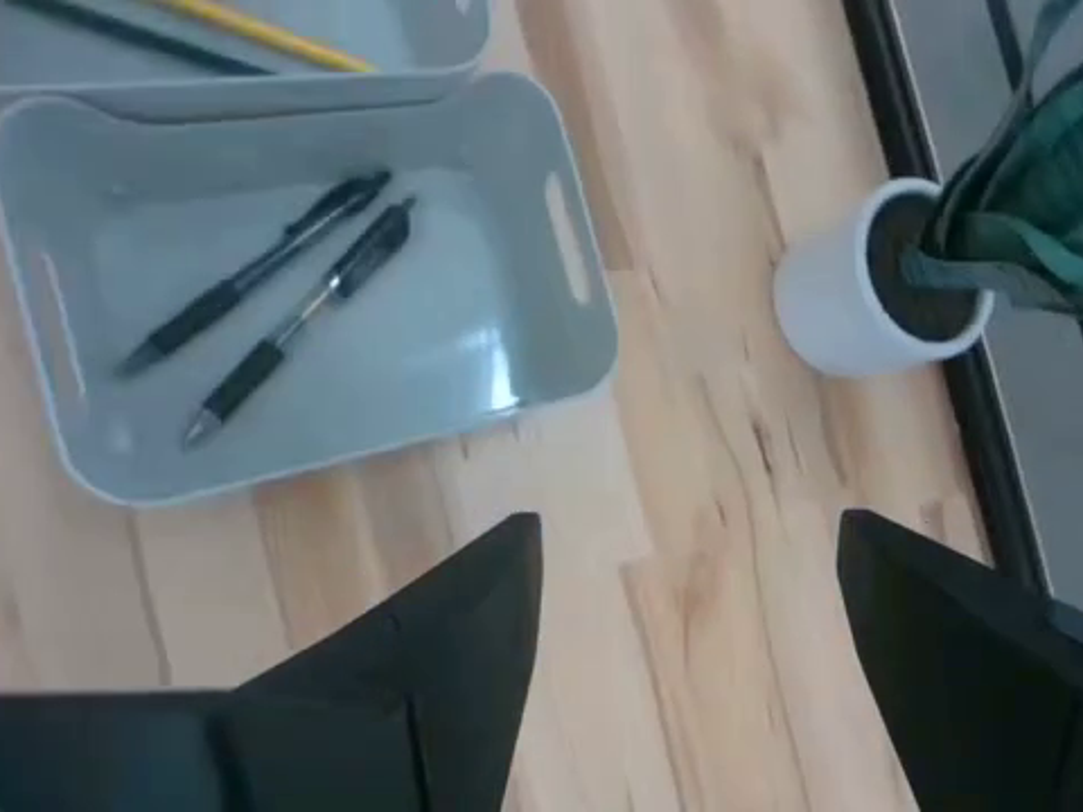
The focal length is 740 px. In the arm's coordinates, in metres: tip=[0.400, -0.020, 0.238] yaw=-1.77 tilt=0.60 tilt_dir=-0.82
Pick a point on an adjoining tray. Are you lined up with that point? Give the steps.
Adjoining tray: at (470, 339)
Spot straight below the gripper: (442, 511)
Error right in the image ≈ 0.010 m
Error up in the image ≈ 0.083 m
Image right, in the arm's axes = (cos(yaw), sin(yaw)) = (cos(-1.77), sin(-1.77)) = (-0.198, -0.980)
Image up, in the arm's axes = (-sin(yaw), cos(yaw)) = (0.980, -0.198)
Move = error right × image right + error up × image up = 0.010 × (-0.198, -0.980) + 0.083 × (0.980, -0.198) = (0.079, -0.026) m
Target = tip + move = (0.400, -0.020) + (0.079, -0.026) = (0.479, -0.046) m
Distance to move = √(0.079² + (-0.026)²) = 0.083 m
Lined up (within 0.02 m)? 0.083 ≥ 0.02, so no
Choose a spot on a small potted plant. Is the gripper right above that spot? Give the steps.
Small potted plant: at (1077, 226)
Spot straight below the gripper: (442, 511)
Error right in the image ≈ 0.233 m
Error up in the image ≈ 0.118 m
Image right, in the arm's axes = (cos(yaw), sin(yaw)) = (cos(-1.77), sin(-1.77)) = (-0.198, -0.980)
Image up, in the arm's axes = (-sin(yaw), cos(yaw)) = (0.980, -0.198)
Move = error right × image right + error up × image up = 0.233 × (-0.198, -0.980) + 0.118 × (0.980, -0.198) = (0.070, -0.252) m
Target = tip + move = (0.400, -0.020) + (0.070, -0.252) = (0.470, -0.272) m
Distance to move = √(0.070² + (-0.252)²) = 0.262 m
Lined up (within 0.02 m)? 0.262 ≥ 0.02, so no
